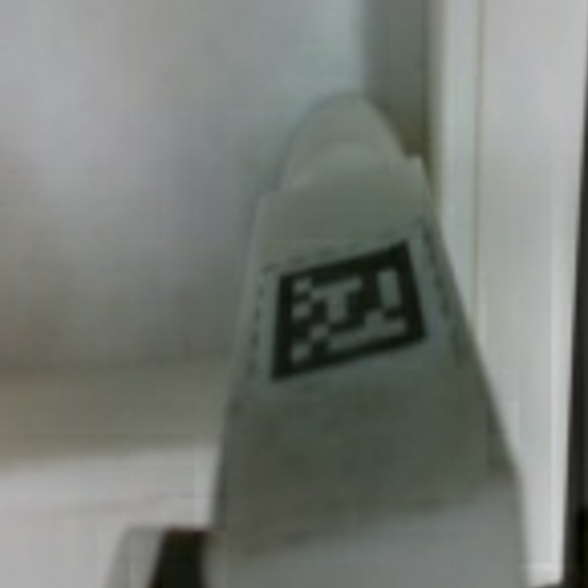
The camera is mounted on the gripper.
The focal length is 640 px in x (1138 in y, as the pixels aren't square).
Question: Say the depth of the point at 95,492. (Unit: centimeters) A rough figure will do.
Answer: 14 cm

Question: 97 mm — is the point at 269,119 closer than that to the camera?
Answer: No

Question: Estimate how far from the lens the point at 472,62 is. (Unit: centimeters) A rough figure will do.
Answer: 12 cm

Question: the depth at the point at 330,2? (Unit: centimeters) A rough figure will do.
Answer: 15 cm

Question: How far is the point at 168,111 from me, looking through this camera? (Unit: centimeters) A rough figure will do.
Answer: 15 cm

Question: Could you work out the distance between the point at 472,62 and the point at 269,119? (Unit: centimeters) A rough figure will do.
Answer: 5 cm

